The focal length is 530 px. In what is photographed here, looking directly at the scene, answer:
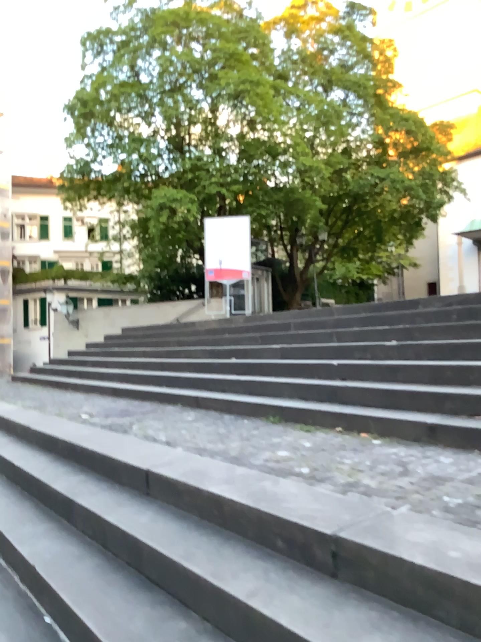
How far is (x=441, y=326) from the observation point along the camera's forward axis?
437 centimetres

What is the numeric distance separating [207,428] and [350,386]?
4.19 ft

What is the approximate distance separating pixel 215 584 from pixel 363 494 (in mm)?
714

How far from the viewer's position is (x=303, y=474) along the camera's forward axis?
2.38 m

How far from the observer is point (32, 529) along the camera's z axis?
8.59 ft

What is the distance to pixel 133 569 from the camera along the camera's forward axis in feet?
7.59

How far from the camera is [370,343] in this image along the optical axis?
4.72m

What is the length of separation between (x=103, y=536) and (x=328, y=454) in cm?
125

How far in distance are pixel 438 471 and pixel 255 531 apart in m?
1.00

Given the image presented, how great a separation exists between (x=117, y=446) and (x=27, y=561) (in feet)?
3.03

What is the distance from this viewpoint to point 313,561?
1828mm

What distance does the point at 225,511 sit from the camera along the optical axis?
2.21m

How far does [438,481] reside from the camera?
7.72ft

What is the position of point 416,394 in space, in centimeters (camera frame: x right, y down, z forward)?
(123, 56, 369)

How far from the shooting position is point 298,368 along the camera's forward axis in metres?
4.95

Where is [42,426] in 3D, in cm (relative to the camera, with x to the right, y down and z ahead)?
(-153, 87, 412)

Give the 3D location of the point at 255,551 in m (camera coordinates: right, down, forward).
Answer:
(0.06, 0.91, 2.03)
